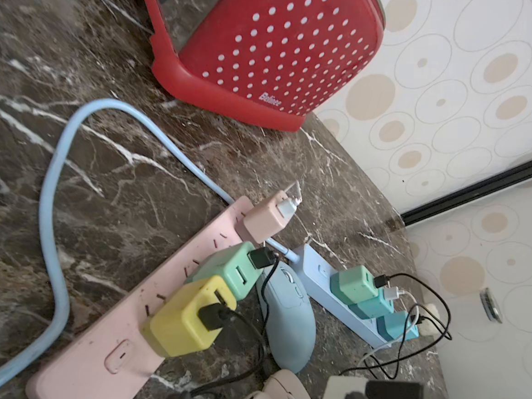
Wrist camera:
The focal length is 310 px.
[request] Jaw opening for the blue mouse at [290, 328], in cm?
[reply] Looks like 4.9cm.
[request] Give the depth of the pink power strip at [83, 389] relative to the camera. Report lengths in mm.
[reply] Depth: 159mm.
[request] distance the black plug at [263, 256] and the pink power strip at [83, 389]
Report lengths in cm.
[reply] Around 12.4cm, point to point.
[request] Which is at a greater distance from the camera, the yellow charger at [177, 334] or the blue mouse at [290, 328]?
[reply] Probably the blue mouse.
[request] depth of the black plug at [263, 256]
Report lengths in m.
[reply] Somewhere near 0.213m.
